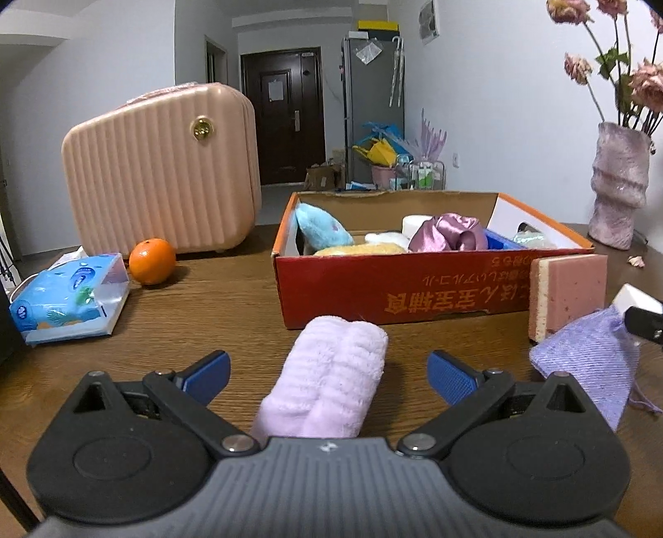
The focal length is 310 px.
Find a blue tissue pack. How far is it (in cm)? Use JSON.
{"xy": [74, 299], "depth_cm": 22.7}
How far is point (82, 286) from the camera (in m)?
0.236
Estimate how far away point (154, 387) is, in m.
0.079
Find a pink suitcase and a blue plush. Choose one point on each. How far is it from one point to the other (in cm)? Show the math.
Pink suitcase: at (166, 165), depth ≈ 34.1 cm
Blue plush: at (323, 232), depth ≈ 33.7 cm
Gap in the image plane ≈ 22.4 cm
Depth gap = 34.1 - 33.7 = 0.4 cm
Distance = sqrt(gap in the image plane^2 + depth gap^2) = sqrt(22.4^2 + 0.4^2) = 22.4 cm
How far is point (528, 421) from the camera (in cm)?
5.9
